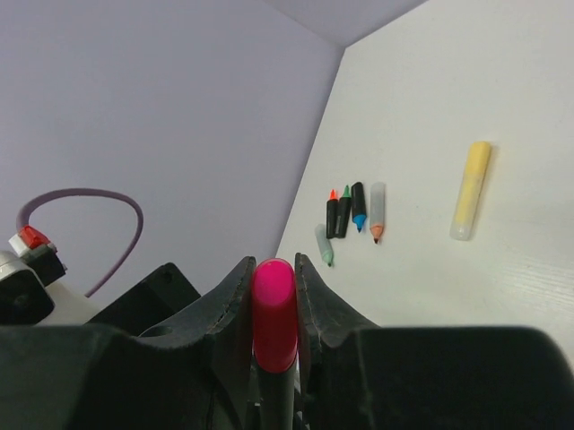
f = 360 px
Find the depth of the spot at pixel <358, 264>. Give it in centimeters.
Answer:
Approx. 55.9cm
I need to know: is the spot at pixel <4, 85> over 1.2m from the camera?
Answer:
No
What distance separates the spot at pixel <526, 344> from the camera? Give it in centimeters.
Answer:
Approx. 3.3cm
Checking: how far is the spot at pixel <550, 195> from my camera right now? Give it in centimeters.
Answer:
Approx. 33.5cm
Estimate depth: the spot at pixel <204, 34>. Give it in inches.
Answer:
Approx. 29.0in
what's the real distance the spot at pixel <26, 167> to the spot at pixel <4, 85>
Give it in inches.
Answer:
Approx. 5.7in
